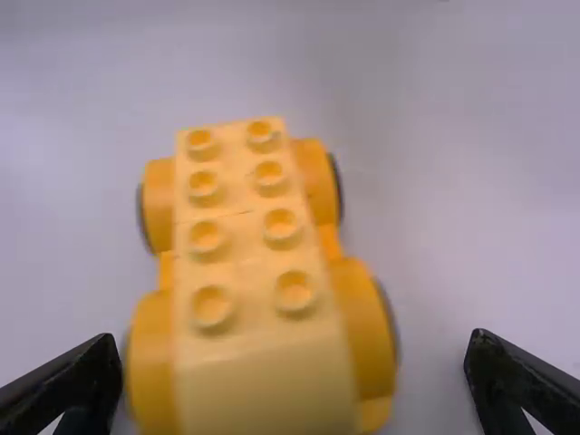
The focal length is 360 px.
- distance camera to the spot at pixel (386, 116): 172 millimeters.
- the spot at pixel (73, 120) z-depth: 177 millimeters.
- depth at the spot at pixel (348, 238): 129 millimeters.
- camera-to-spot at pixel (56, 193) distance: 147 millimeters.
